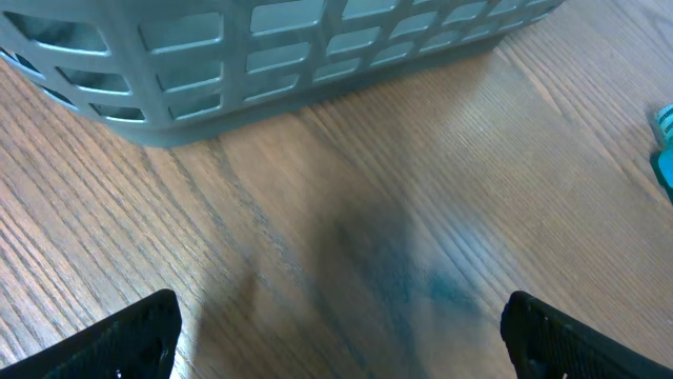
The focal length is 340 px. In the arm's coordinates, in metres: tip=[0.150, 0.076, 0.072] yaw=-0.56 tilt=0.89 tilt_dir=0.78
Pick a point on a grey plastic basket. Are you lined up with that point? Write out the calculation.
Grey plastic basket: pixel (174, 68)
Where the gripper would land, going straight down: (289, 320)
Offset right in the picture ≈ -0.058 m
Offset up in the picture ≈ 0.079 m
Picture right, in the arm's axes = (cos(yaw), sin(yaw)) = (cos(-0.56), sin(-0.56)) = (0.847, -0.531)
Picture up, in the arm's axes = (-sin(yaw), cos(yaw)) = (0.531, 0.847)
Move = offset right × picture right + offset up × picture up = -0.058 × (0.847, -0.531) + 0.079 × (0.531, 0.847) = (-0.007, 0.098) m
Goal = tip + move = (0.150, 0.076) + (-0.007, 0.098) = (0.143, 0.174) m
Distance to move = √((-0.007)² + 0.098²) = 0.098 m
Lined up (within 0.02 m)? 0.098 ≥ 0.02, so no
